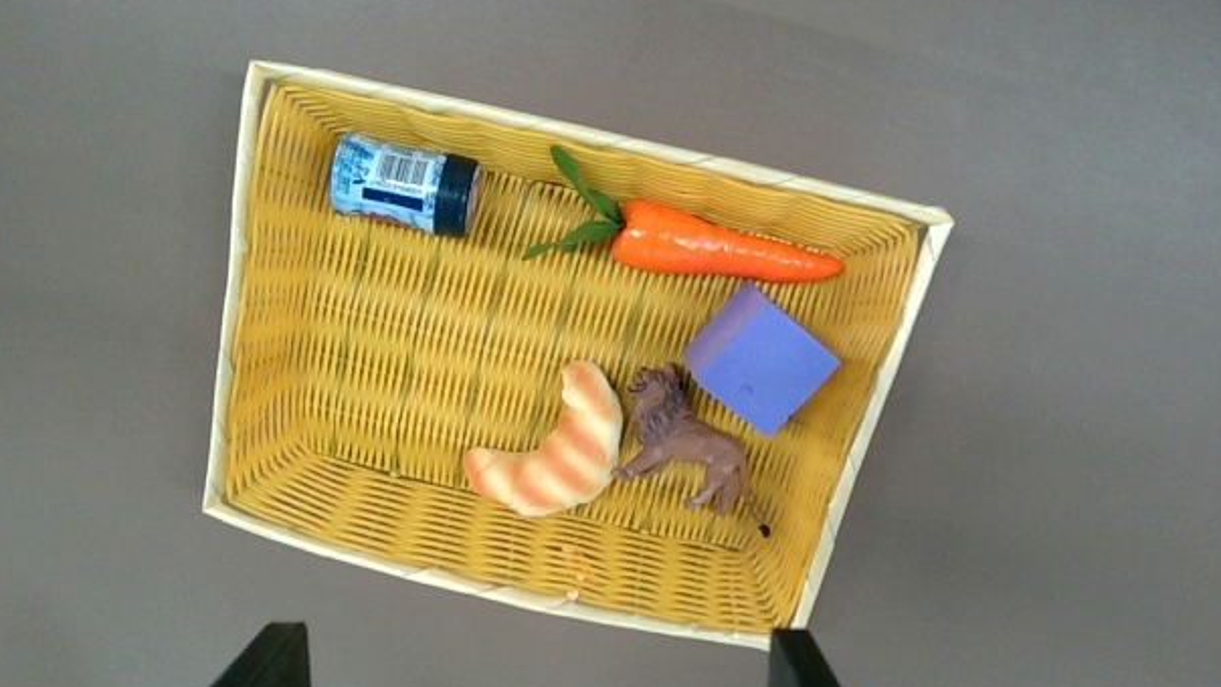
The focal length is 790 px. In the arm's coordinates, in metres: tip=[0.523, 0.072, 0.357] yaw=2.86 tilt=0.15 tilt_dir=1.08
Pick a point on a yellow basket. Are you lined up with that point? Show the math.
Yellow basket: at (354, 380)
Spot straight below the gripper: (593, 311)
Offset right in the picture ≈ -0.160 m
Offset up in the picture ≈ -0.047 m
Picture right, in the arm's axes = (cos(yaw), sin(yaw)) = (cos(2.86), sin(2.86)) = (-0.961, 0.278)
Picture up, in the arm's axes = (-sin(yaw), cos(yaw)) = (-0.278, -0.961)
Move = offset right × picture right + offset up × picture up = -0.160 × (-0.961, 0.278) + (-0.047) × (-0.278, -0.961) = (0.167, 0.001) m
New position = tip + move = (0.523, 0.072) + (0.167, 0.001) = (0.690, 0.073) m
Distance to move = √(0.167² + 0.001²) = 0.167 m
Lined up (within 0.02 m)? 0.167 ≥ 0.02, so no
